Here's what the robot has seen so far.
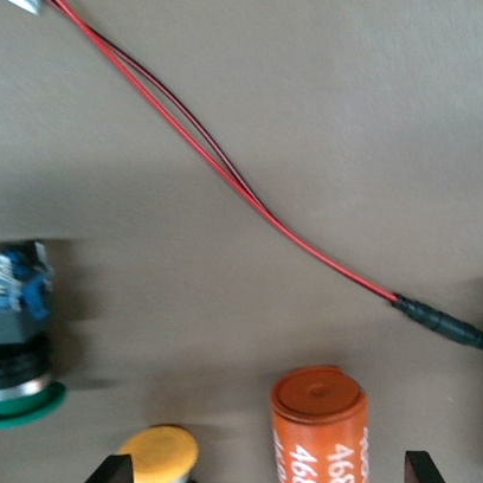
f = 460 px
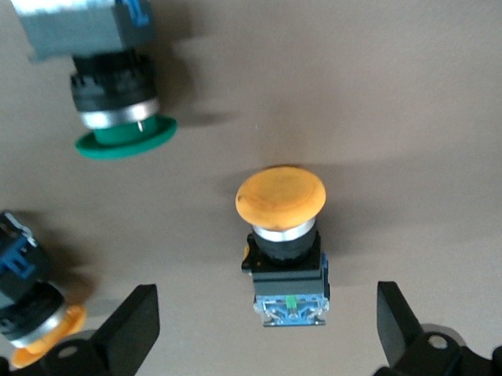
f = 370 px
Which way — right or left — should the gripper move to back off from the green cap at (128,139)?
right
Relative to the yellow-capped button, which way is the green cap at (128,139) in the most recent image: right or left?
left
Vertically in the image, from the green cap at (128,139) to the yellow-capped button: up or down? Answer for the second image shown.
down
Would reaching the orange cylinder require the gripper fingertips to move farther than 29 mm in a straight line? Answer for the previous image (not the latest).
yes
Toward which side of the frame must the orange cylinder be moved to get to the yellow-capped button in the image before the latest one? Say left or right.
left
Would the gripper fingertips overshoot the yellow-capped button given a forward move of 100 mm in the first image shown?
yes
